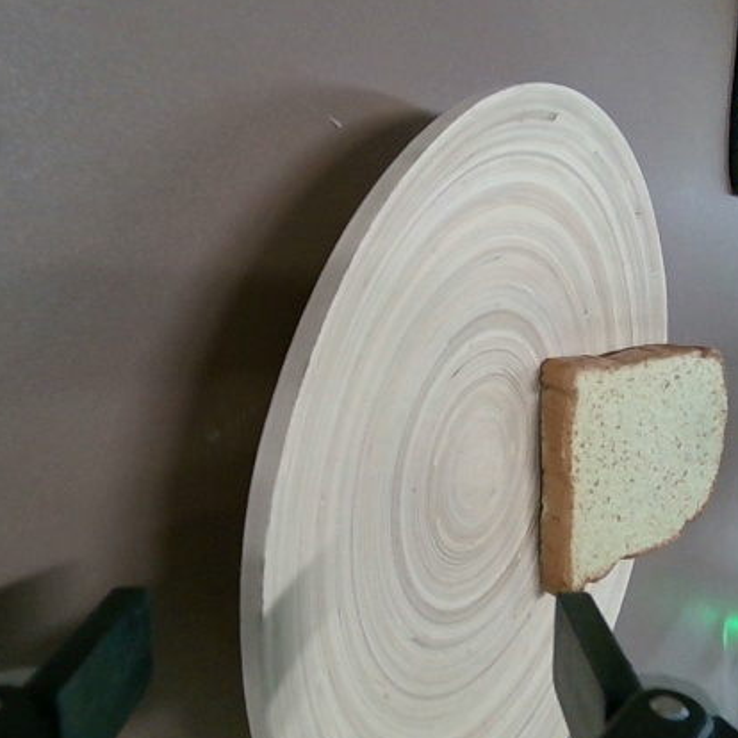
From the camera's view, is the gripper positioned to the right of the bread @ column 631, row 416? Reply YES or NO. NO
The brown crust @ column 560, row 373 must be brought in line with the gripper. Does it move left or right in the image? left
